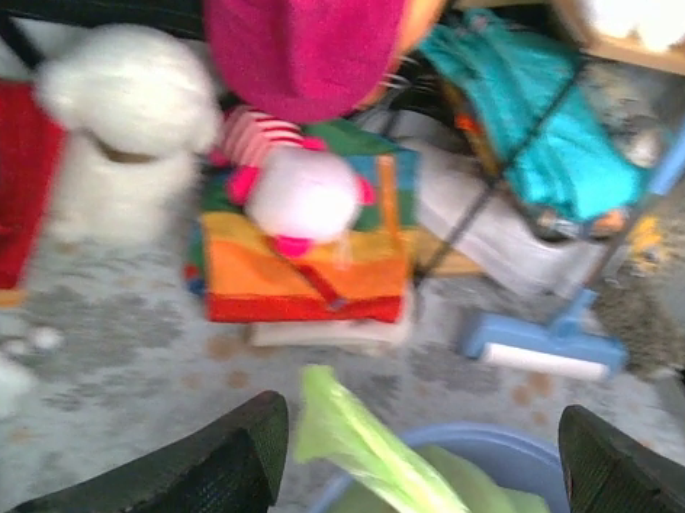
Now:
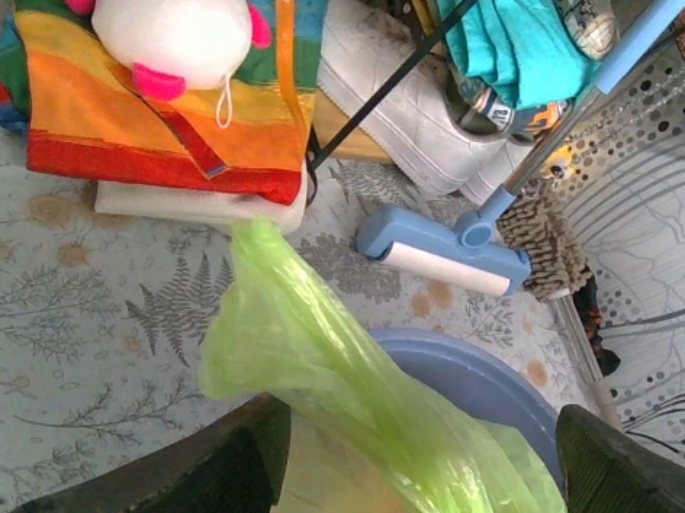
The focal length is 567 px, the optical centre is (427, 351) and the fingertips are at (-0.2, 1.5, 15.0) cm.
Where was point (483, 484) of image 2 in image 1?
out of view
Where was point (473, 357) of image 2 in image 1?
[528, 443]
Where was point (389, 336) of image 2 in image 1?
[453, 427]
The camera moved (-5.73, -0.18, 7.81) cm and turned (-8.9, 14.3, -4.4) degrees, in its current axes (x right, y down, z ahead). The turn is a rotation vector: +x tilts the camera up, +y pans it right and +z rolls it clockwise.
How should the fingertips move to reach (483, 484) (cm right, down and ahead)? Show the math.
In image 1: out of view, so can't triangulate
Depth by eye ≈ 16.9 cm
Right of the camera = (x - centre x) × depth / focal length = (483 - 427) × 16.9 / 567 = 1.7 cm
Down from the camera = (y - centre y) × depth / focal length = (484 - 351) × 16.9 / 567 = 4.0 cm
Offset = (right, down, depth) - fingertips = (1.7, 4.0, 16.9) - (-0.2, 1.5, 15.0) = (1.9, 2.5, 1.9) cm
Between the fingers? no
